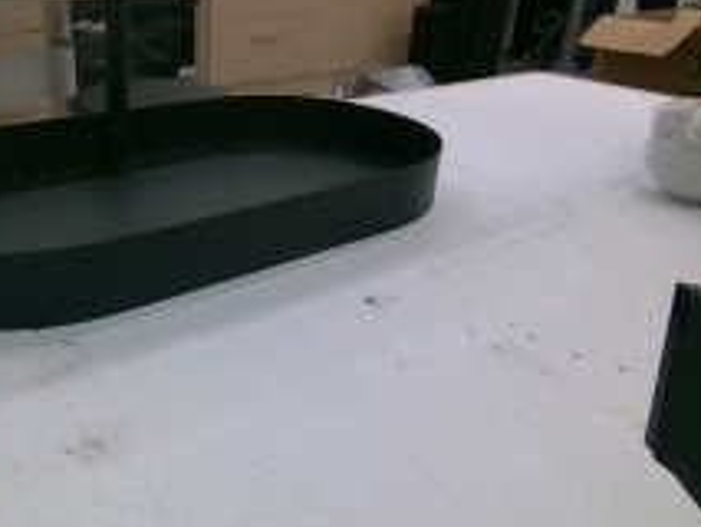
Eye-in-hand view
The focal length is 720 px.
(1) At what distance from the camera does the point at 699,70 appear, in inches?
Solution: 88.6
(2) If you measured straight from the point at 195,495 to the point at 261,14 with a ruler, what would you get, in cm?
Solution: 301.8
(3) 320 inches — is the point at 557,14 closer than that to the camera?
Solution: yes
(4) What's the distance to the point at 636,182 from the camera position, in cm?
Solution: 44.5
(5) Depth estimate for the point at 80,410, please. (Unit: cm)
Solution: 20.3
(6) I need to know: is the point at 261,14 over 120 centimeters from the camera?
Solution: yes
